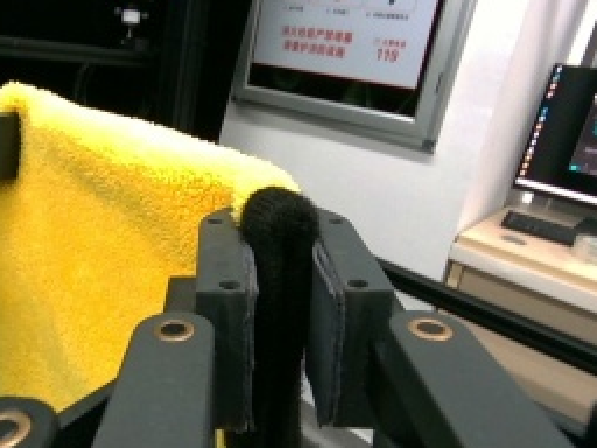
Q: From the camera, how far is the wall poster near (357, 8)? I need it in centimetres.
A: approximately 126.3 centimetres
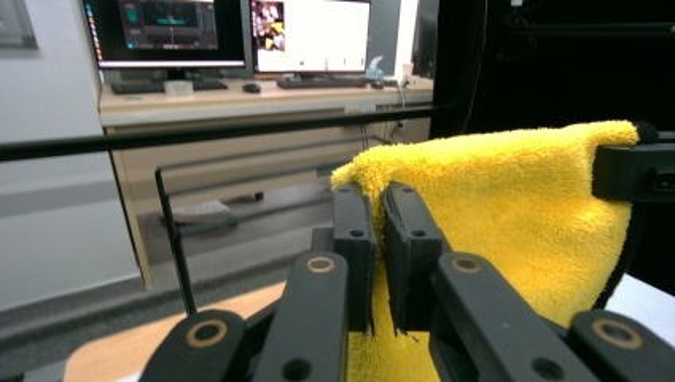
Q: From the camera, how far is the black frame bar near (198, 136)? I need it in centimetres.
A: approximately 98.6 centimetres
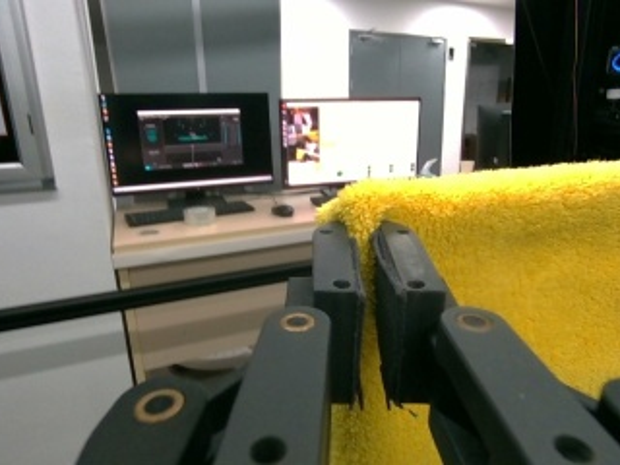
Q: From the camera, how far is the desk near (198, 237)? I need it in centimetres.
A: approximately 124.5 centimetres
